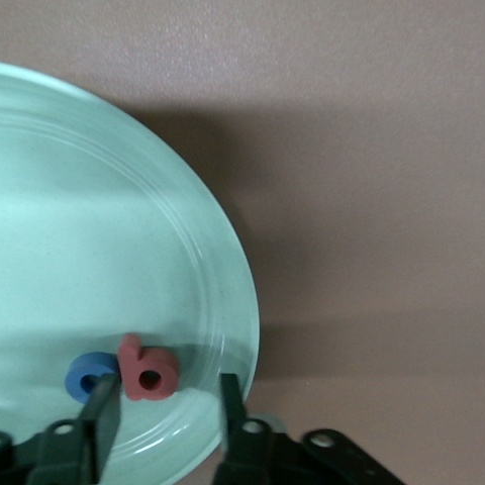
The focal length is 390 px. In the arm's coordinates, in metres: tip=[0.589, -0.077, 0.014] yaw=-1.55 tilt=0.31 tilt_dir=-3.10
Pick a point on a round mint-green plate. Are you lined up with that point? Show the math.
Round mint-green plate: pixel (19, 201)
Spot straight below the gripper: (169, 384)
Offset right in the picture ≈ -0.055 m
Offset up in the picture ≈ 0.080 m
Picture right, in the arm's axes = (cos(yaw), sin(yaw)) = (cos(-1.55), sin(-1.55)) = (0.021, -1.000)
Picture up, in the arm's axes = (-sin(yaw), cos(yaw)) = (1.000, 0.021)
Move = offset right * picture right + offset up * picture up = -0.055 * (0.021, -1.000) + 0.080 * (1.000, 0.021) = (0.079, 0.057) m
Goal = tip + move = (0.589, -0.077) + (0.079, 0.057) = (0.668, -0.020) m
Distance to move = sqrt(0.079^2 + 0.057^2) = 0.097 m
Lined up (within 0.02 m)? 0.097 >= 0.02, so no
